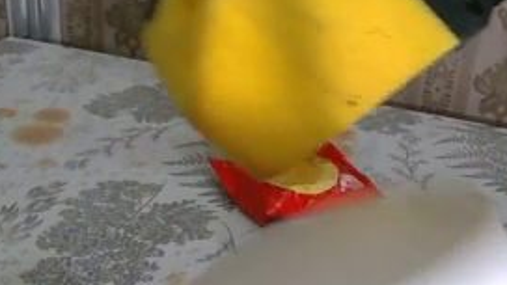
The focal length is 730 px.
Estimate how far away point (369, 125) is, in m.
0.683
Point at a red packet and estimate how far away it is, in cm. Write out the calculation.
Position in the image: (323, 181)
Opposite edges: (228, 193), (365, 175)
Size in the image = √((365 - 228)² + (193 - 175)²) = 138 px
Physical size ≈ 10.4 cm
Distance from the camera = focal length × physical size / size in the image = 730 × 10.4 / 138 = 55.0 cm
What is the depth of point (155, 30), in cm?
11.4
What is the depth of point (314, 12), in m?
0.114
